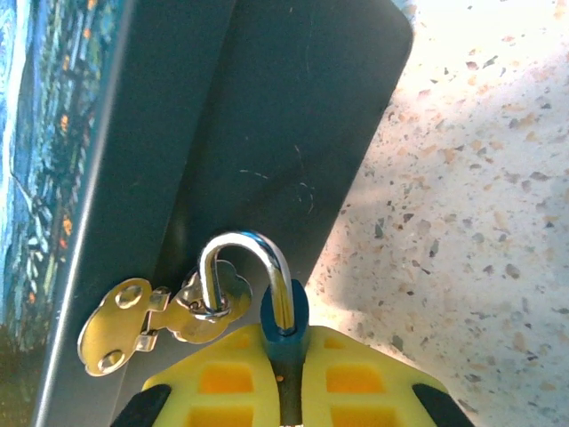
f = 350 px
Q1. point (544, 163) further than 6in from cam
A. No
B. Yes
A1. A.

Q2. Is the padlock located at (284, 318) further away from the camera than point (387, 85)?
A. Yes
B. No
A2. B.

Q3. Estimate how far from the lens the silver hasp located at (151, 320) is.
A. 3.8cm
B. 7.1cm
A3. B.

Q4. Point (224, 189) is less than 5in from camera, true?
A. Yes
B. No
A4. A.

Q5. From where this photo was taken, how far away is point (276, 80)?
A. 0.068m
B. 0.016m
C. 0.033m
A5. A.

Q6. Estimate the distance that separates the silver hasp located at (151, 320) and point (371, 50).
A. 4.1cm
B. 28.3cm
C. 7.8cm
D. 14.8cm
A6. C.

